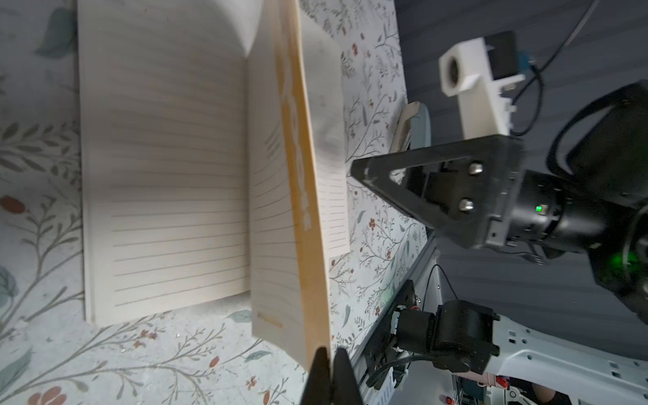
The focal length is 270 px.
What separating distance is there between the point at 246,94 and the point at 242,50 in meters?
0.036

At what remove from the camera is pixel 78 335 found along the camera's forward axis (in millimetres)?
149

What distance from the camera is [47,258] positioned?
0.464 ft

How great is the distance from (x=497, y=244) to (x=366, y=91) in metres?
0.342

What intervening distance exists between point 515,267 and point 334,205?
1.723 ft

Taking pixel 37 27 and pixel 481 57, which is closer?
pixel 37 27

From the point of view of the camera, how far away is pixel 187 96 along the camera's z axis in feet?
0.668

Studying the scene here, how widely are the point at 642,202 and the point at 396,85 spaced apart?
0.437 meters

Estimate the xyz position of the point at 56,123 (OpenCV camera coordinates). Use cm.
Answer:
(-14.1, -3.9, 14.7)

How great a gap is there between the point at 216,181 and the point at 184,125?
0.044 meters

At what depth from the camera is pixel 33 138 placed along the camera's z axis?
0.140 m

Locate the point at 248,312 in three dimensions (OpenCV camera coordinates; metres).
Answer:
(-0.065, 0.089, 0.235)

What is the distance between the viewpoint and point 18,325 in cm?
13.2

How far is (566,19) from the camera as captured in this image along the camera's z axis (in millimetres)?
466

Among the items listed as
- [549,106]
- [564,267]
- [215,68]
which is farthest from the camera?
[564,267]

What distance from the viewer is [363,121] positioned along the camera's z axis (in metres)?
0.426

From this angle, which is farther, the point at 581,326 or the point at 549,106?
the point at 581,326

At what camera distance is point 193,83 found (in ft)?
0.683

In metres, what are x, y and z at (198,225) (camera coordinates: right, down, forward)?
(-0.093, 0.017, 0.205)

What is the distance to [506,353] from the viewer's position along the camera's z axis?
0.339m

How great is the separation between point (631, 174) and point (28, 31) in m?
0.346

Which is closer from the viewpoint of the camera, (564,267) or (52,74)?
(52,74)

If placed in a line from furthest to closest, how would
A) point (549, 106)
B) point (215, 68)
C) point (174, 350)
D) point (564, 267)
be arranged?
point (564, 267), point (549, 106), point (215, 68), point (174, 350)
